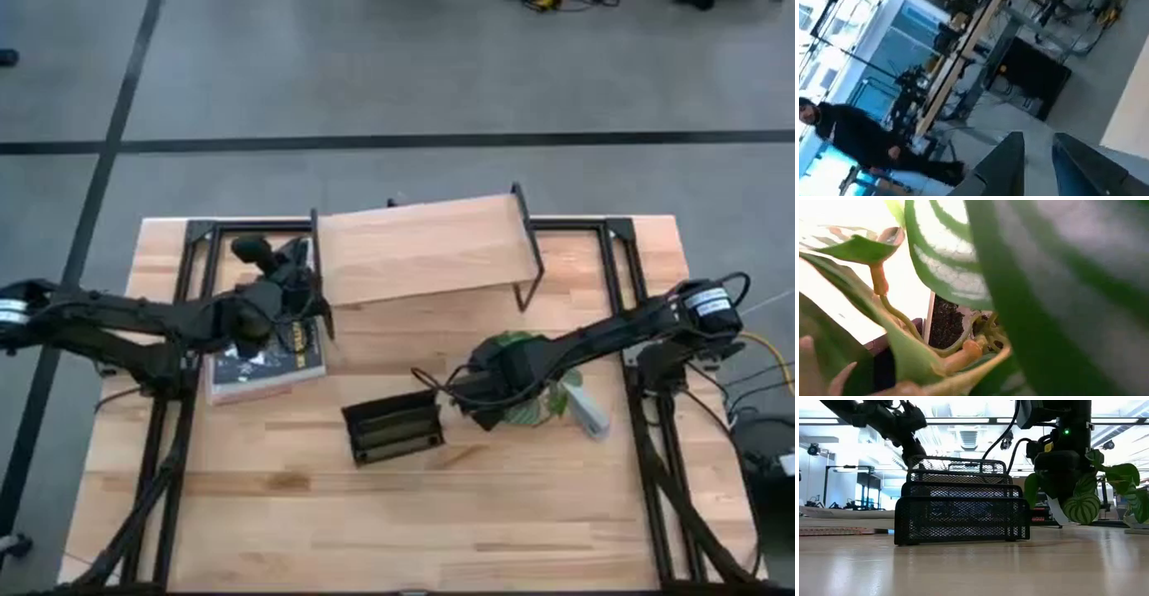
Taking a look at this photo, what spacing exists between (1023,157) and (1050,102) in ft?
7.430

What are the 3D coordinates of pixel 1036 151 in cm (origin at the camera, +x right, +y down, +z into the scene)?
(44.3, 37.1, 223.2)

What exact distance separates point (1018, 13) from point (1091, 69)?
74.6cm

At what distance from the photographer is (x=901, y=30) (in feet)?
13.353

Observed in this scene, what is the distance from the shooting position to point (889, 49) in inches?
160.73

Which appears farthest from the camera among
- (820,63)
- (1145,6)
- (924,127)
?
(820,63)

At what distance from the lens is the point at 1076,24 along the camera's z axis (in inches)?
103.13

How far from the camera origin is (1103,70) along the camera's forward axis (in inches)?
77.17

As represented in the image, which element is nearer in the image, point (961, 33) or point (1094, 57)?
point (1094, 57)

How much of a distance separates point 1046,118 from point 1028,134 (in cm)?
19.8

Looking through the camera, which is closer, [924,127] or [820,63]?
[924,127]

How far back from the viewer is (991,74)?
230.8 centimetres

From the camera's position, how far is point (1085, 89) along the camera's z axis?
6.698ft

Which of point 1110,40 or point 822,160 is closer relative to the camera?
point 1110,40

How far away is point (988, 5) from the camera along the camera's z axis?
7.066 ft

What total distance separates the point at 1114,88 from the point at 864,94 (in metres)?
3.411

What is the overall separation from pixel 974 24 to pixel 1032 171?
108.7cm

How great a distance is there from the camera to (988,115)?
111.34 inches

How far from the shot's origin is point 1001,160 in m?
0.082

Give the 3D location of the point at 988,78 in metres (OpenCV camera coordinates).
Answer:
(0.114, -0.140, 2.320)

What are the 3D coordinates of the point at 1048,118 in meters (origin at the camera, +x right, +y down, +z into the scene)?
(0.545, 0.147, 2.303)

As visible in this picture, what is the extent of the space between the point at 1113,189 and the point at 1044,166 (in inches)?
81.75

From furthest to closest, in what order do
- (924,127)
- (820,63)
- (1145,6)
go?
(820,63)
(924,127)
(1145,6)
